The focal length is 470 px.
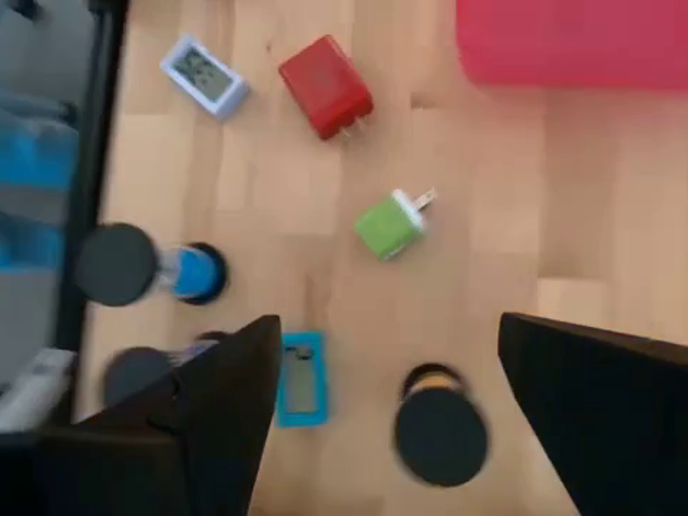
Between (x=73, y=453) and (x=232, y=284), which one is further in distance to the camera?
(x=232, y=284)

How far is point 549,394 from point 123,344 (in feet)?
1.11

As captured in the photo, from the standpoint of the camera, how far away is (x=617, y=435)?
6.6 centimetres

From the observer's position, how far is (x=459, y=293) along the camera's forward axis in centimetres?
31.3

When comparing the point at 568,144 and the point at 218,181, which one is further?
the point at 218,181

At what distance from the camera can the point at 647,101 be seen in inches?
12.00

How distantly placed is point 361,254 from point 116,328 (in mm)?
194

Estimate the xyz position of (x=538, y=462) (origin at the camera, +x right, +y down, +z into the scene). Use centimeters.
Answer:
(12.5, 13.1, 29.4)

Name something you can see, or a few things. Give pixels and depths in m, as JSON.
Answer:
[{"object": "red charger", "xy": [327, 86], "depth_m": 0.314}, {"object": "black cylinder", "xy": [440, 429], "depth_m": 0.210}, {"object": "green charger", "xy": [389, 227], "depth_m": 0.296}, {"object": "white rectangle", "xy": [205, 75], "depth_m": 0.347}, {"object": "teal rectangle", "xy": [300, 380], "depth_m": 0.314}]

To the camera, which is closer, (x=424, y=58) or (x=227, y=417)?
(x=227, y=417)

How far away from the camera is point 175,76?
350mm

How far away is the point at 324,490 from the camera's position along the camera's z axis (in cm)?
31.5

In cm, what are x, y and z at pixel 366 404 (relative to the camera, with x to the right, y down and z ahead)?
(1.5, 10.0, 31.6)

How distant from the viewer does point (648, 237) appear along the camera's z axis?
0.30 meters

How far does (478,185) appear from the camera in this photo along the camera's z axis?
1.043 feet

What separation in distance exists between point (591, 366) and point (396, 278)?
9.80 inches

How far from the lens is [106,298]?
0.25m

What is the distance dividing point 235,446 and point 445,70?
1.028ft
